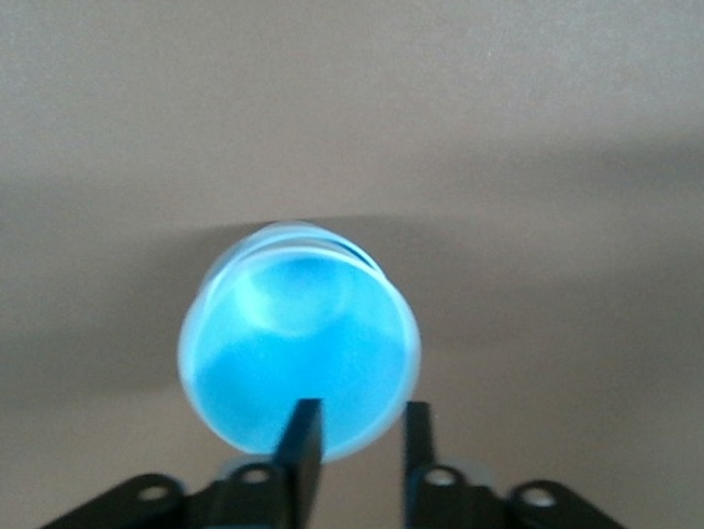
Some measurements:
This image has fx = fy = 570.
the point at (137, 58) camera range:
0.27 metres
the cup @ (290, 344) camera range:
0.28 metres
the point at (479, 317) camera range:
0.32 metres
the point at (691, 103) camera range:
0.30 metres
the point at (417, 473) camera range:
0.12 metres
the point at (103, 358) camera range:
0.31 metres
